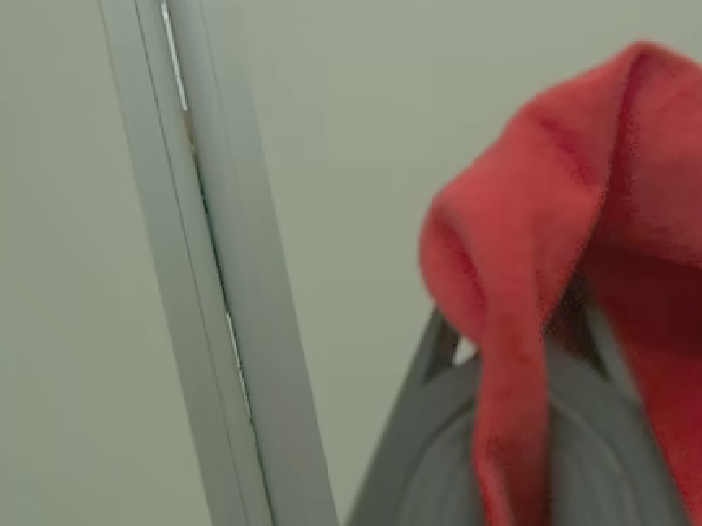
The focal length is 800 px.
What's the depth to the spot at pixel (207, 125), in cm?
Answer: 47.8 cm
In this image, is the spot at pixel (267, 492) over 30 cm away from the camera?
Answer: yep
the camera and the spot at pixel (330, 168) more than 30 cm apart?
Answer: yep
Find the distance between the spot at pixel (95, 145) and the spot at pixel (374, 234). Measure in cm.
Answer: 16.2 cm
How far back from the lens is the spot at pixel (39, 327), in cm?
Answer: 44.8 cm
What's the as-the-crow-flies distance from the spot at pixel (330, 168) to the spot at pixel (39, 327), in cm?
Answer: 17.4 cm
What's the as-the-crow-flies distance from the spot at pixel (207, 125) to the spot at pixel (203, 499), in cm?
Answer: 20.8 cm
